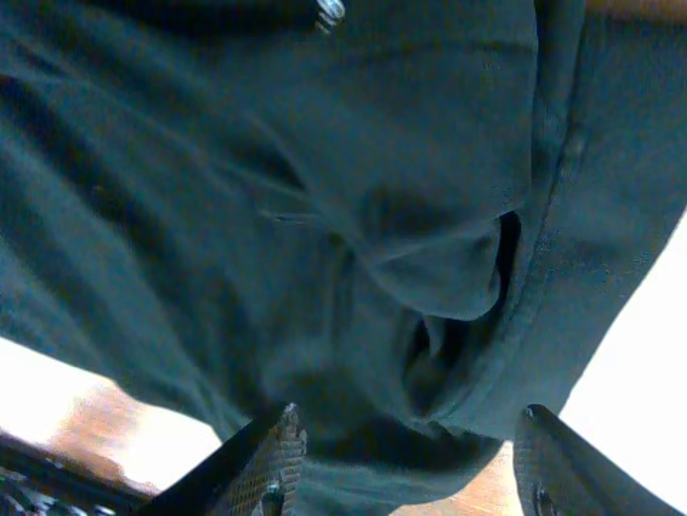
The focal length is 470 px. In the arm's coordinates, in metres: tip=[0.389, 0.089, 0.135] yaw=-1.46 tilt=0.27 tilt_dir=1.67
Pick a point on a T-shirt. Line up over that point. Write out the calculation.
T-shirt: at (317, 255)
Going straight down, the gripper lands at: (478, 238)
Gap right in the image ≈ -0.091 m
Gap up in the image ≈ -0.035 m
Image right, in the arm's axes = (cos(yaw), sin(yaw)) = (cos(-1.46), sin(-1.46)) = (0.111, -0.994)
Image up, in the arm's axes = (-sin(yaw), cos(yaw)) = (0.994, 0.111)
Move = gap right × image right + gap up × image up = -0.091 × (0.111, -0.994) + (-0.035) × (0.994, 0.111) = (-0.045, 0.087) m
Target = tip + move = (0.389, 0.089) + (-0.045, 0.087) = (0.344, 0.176) m
Distance to move = √((-0.045)² + 0.087²) = 0.098 m
Lined up before the move (within 0.02 m)? 0.098 ≥ 0.02, so no
